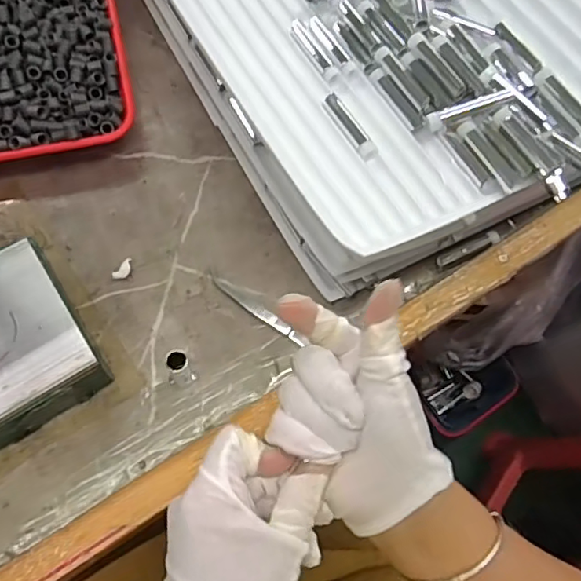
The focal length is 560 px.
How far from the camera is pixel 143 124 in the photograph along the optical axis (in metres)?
0.539

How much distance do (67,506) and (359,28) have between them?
44.0 centimetres

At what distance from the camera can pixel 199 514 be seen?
0.928 ft

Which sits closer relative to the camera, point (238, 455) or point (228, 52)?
point (238, 455)

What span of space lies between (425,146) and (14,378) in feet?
1.153

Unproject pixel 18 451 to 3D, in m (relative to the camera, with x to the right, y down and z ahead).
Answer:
(-0.205, 0.121, 0.412)

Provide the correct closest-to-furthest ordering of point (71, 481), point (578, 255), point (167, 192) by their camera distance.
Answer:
point (71, 481) → point (167, 192) → point (578, 255)

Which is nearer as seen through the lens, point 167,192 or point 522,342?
point 167,192

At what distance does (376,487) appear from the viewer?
303mm

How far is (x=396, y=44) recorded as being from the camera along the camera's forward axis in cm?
45.7

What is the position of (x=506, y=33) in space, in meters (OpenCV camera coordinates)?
(0.182, -0.219, 0.477)

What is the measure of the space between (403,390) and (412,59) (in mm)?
289

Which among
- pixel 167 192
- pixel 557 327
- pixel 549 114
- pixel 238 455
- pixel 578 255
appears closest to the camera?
pixel 238 455

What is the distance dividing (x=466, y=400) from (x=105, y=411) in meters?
0.881

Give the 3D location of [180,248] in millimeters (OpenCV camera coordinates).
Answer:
(-99, -38, 490)

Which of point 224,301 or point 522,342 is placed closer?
point 224,301

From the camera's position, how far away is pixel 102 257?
0.479 meters

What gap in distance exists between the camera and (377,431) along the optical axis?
296mm

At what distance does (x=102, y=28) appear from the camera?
510 millimetres

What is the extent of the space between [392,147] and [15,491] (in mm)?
381

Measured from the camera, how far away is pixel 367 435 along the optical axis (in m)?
0.299

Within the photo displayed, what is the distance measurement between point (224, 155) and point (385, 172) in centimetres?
17.6

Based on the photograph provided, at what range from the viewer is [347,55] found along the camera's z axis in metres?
0.461
